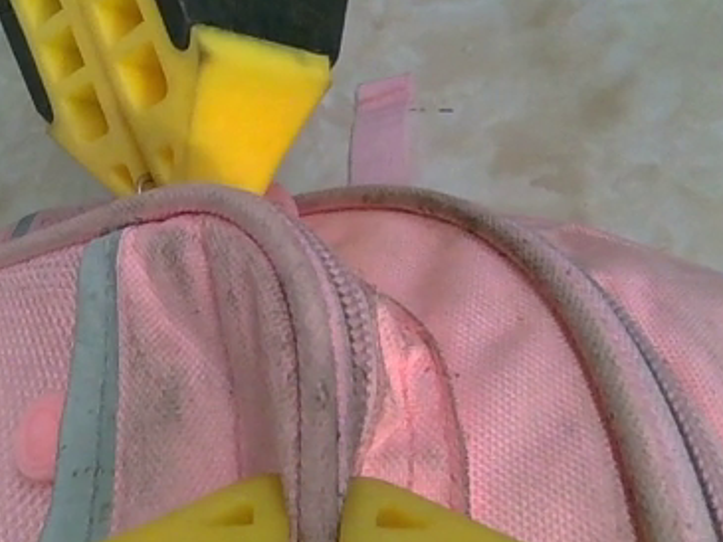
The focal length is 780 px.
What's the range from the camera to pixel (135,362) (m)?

Pixel (135,362) sits about 0.111 m away.

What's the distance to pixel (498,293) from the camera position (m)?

The camera is 0.124 m from pixel (498,293).

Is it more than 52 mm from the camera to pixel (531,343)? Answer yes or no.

yes

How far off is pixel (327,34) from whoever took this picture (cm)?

About 14.4 cm.

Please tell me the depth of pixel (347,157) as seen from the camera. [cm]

Roughly 34.7 cm.

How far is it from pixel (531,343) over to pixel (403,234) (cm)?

They're about 3.5 cm apart.

